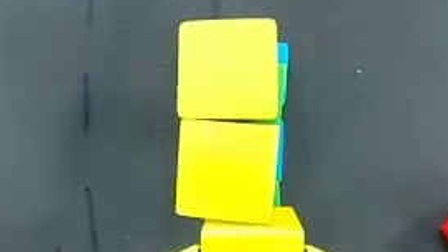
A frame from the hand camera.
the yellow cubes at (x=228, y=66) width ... 3.0 centimetres
